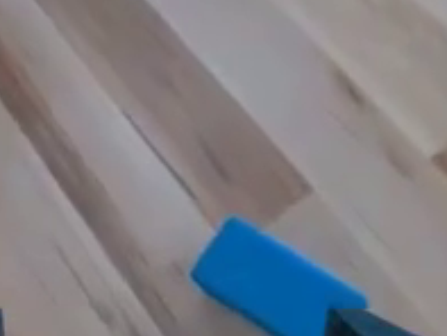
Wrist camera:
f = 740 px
| Distance (point (82, 67), the blue block located at (275, 291)) | 153 millimetres |
| real distance point (425, 130) to point (169, 307) | 131 millimetres |
| the blue block located at (275, 291) camera distance | 281 millimetres |
| camera-to-point (110, 323) distance | 314 millimetres |
